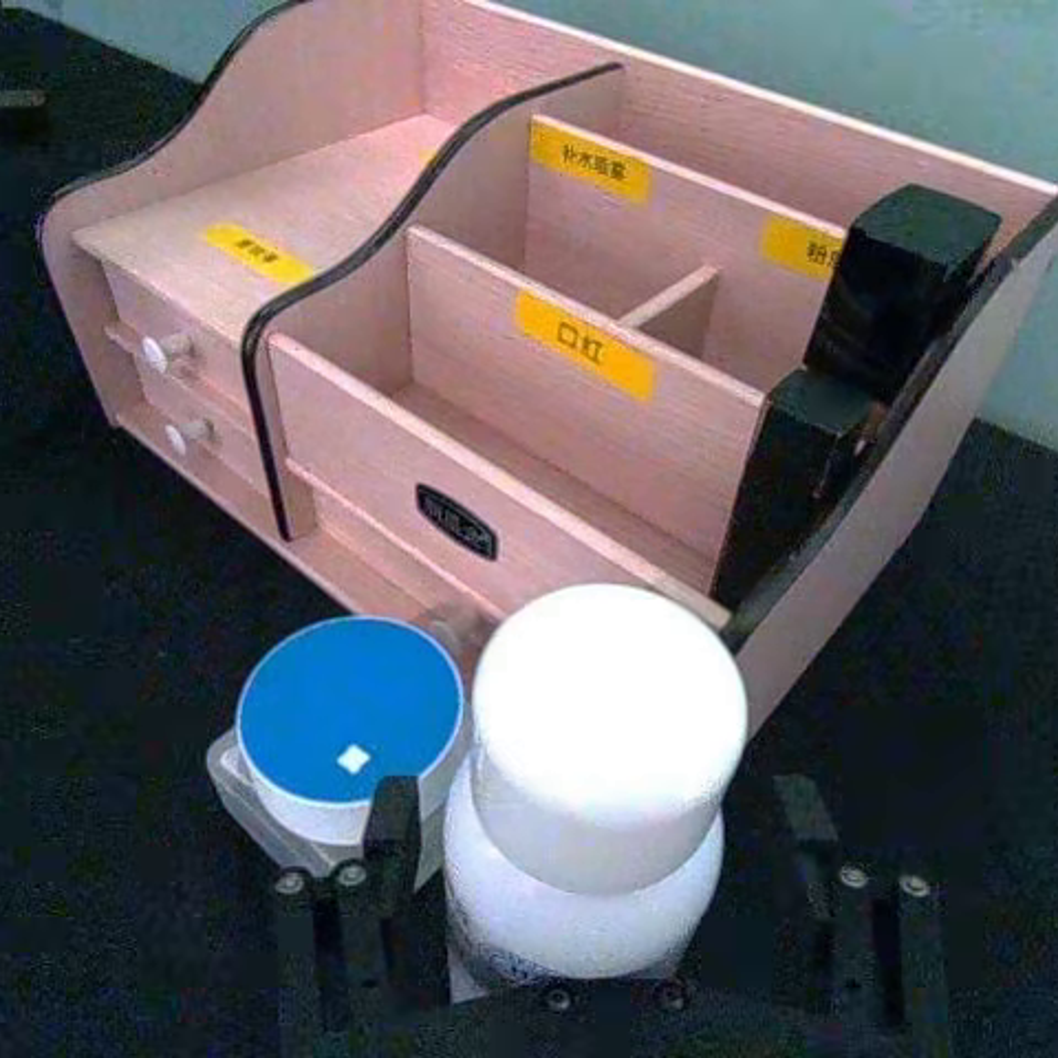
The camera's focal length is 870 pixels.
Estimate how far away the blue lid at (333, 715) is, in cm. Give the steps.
Real size ≈ 5.1 cm
Opposite edges: (248, 756), (451, 659)
Size in pixels = √((451 - 248)² + (756 - 659)²) = 225 px
Distance = focal length · real size / size in pixels = 870 · 5.1 / 225 = 19.7 cm
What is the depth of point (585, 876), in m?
0.109
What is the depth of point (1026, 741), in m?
0.277
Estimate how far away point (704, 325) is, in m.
0.281
